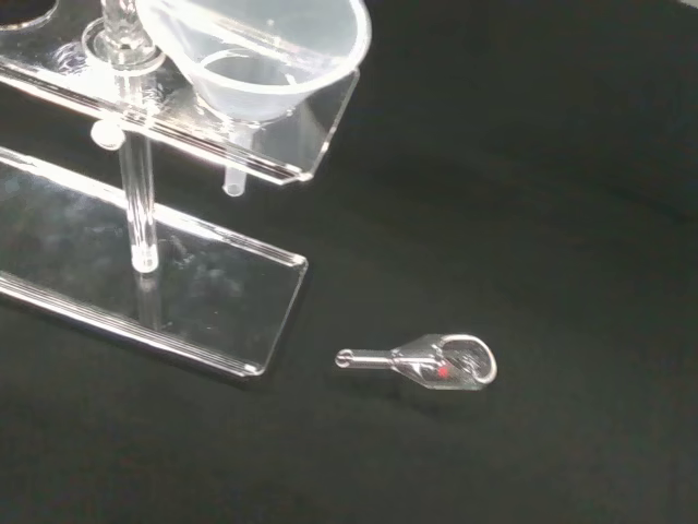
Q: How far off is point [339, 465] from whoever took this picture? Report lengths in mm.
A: 405 millimetres from the camera.
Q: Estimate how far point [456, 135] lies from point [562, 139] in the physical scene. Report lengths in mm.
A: Straight line: 102 millimetres.
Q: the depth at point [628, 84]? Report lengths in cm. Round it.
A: Maybe 65 centimetres.
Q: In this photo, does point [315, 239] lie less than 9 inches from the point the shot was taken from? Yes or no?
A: No
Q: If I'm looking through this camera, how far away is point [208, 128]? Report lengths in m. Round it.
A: Maybe 0.28 metres.
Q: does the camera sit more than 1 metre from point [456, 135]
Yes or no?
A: No
